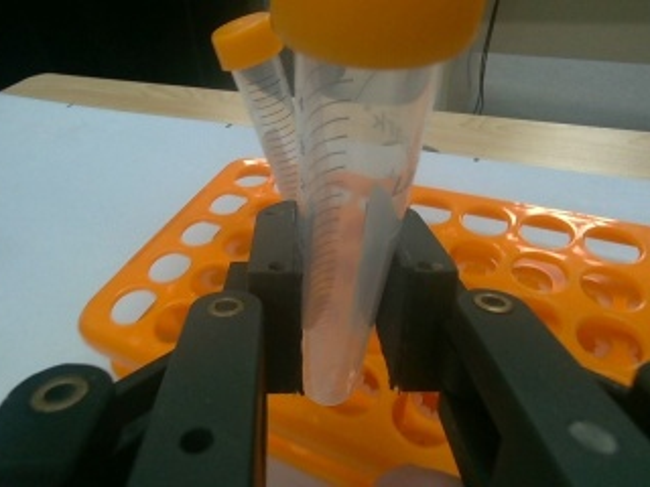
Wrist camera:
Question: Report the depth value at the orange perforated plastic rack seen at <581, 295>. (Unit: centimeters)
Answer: approx. 15.3cm

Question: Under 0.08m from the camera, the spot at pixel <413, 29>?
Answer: yep

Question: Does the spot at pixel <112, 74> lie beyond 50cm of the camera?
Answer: yep

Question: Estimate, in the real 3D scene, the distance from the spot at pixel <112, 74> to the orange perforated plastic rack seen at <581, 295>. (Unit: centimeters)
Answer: approx. 132.7cm

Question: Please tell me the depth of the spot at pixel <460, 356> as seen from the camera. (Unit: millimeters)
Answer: approx. 75mm

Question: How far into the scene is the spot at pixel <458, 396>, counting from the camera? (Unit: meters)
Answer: approx. 0.079m

